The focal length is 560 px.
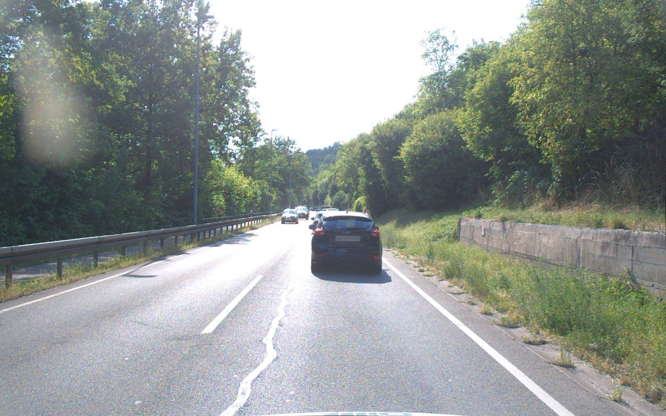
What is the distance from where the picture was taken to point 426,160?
3347cm

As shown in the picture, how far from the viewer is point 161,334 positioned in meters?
6.79

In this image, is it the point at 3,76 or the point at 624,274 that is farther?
the point at 3,76

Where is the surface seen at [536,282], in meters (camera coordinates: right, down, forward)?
(2.98, 1.11, 8.42)

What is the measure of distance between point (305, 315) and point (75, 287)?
546 cm

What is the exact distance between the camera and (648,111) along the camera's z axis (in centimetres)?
1423

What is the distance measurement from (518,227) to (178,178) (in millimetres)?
26886

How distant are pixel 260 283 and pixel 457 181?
80.5ft

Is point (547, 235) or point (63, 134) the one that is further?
point (63, 134)

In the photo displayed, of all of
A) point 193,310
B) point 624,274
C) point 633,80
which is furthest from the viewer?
point 633,80

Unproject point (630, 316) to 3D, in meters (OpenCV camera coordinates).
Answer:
(3.85, 1.41, 7.38)

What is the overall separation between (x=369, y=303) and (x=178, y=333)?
3.40 m

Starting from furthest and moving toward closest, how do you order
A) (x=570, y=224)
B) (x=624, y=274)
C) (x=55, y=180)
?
(x=55, y=180)
(x=570, y=224)
(x=624, y=274)

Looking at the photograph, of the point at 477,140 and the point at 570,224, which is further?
the point at 477,140

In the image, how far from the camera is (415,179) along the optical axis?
1375 inches

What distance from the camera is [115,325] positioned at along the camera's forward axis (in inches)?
286

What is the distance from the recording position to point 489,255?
15.5 m

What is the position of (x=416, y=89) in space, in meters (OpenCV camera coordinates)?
(5.74, -8.06, 40.97)

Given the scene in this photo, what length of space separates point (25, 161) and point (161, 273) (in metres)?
6.56

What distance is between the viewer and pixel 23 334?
6839 mm

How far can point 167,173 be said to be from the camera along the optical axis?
123 ft

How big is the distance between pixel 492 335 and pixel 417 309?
1917 millimetres

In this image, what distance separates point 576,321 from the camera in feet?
21.7
